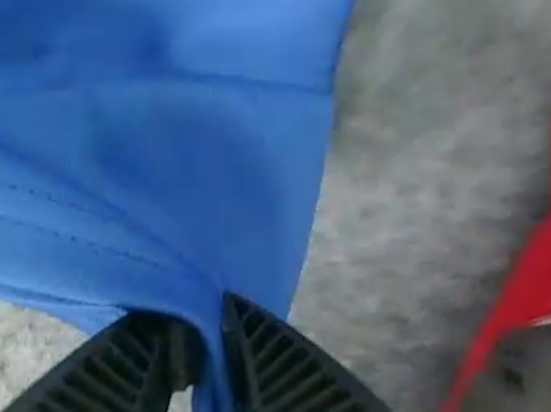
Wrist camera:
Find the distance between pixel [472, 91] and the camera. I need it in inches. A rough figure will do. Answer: 7
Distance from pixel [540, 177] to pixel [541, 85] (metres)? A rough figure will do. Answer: 0.03
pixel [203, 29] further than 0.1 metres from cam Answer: yes
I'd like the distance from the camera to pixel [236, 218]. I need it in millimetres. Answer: 169
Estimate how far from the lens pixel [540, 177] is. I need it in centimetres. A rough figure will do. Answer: 20
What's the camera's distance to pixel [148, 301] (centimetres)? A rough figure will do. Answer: 12
